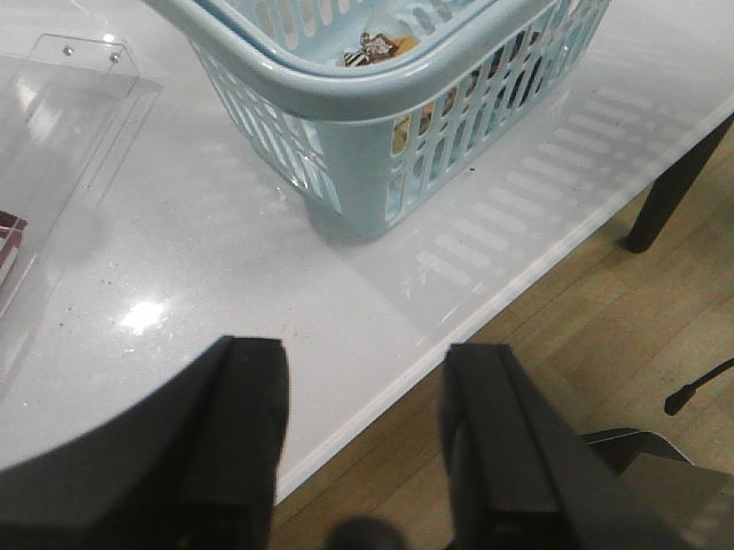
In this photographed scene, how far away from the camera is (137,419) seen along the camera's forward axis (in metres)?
0.082

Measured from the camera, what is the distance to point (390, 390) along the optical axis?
355 mm

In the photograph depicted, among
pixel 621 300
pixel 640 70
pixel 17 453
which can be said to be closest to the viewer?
pixel 17 453

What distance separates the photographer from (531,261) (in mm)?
391

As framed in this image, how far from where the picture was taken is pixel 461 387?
0.320 feet

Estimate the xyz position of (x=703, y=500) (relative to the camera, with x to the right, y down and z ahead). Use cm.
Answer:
(38.3, 28.6, 64.5)

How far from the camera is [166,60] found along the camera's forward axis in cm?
50.2

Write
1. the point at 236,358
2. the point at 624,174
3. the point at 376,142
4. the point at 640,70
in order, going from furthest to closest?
the point at 640,70 > the point at 624,174 > the point at 376,142 > the point at 236,358

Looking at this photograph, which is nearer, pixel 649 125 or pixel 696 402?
pixel 649 125

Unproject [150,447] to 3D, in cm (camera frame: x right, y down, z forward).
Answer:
(-2.9, 2.6, 7.5)

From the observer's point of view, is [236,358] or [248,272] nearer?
[236,358]

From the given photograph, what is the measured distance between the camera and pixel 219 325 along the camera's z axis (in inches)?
14.97

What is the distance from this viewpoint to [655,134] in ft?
1.430

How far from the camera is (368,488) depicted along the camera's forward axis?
1.077 m

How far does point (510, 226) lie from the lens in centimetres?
40.5

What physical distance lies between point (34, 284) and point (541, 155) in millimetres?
383

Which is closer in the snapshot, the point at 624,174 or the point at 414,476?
the point at 624,174

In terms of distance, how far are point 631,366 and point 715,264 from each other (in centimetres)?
31.3

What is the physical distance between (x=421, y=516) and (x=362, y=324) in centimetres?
81.9

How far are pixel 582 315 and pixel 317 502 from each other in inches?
25.60

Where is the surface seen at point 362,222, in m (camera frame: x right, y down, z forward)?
(-0.003, -0.018, 0.376)

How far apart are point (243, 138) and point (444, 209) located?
17.3cm

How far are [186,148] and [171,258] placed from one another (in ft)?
0.327
